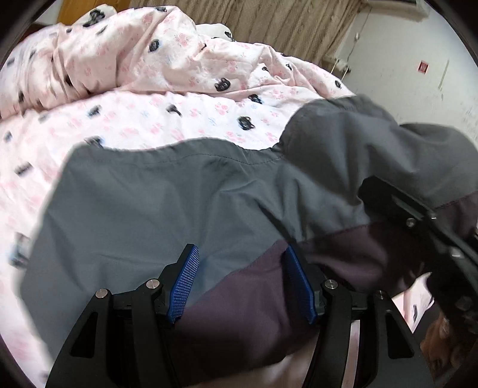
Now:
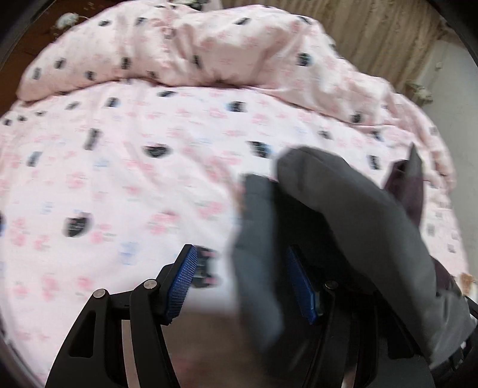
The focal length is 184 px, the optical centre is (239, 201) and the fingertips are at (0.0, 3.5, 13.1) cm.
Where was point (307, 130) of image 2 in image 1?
[155, 111]
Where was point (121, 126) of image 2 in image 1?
[9, 155]
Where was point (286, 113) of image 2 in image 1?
[136, 102]
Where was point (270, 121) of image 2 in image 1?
[119, 115]
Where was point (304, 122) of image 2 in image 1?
[154, 105]
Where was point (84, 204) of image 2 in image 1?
out of view
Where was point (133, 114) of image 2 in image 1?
[18, 142]
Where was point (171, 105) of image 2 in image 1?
[44, 126]
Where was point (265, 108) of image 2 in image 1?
[118, 104]
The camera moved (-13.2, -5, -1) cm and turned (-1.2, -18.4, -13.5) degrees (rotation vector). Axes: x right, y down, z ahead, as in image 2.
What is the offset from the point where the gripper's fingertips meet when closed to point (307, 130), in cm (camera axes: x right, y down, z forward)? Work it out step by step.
Same point in image 1: (155, 111)
Lens distortion: too large to triangulate
Estimated depth ≈ 28.3 cm
Right of the camera ≈ 11.7 cm
Down from the camera ≈ -12.2 cm
From the fingertips = (right, down, depth) - fingertips = (11.7, -12.2, 28.3) - (0.0, 3.5, 13.1) = (11.7, -15.7, 15.2) cm
Between the fingers? no
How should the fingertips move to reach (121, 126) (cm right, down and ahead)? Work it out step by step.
Same point in image 1: (9, 155)
Lens distortion: too large to triangulate
Estimated depth ≈ 21.4 cm
Right of the camera ≈ -17.5 cm
Down from the camera ≈ -11.1 cm
From the fingertips = (right, down, depth) - fingertips = (-17.5, -11.1, 21.4) - (0.0, 3.5, 13.1) = (-17.5, -14.6, 8.3) cm
Between the fingers? no
